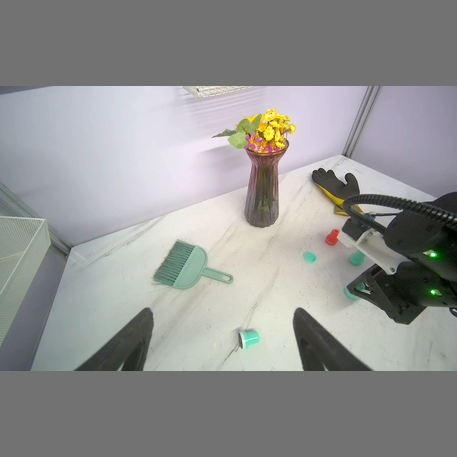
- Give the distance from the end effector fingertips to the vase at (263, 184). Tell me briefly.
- Distance from the fingertips to the vase at (263, 184): 14.0 inches.
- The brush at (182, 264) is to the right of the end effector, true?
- no
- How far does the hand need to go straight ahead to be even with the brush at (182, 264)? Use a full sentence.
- The approach-axis offset between the TCP and the brush at (182, 264) is 10.6 inches.
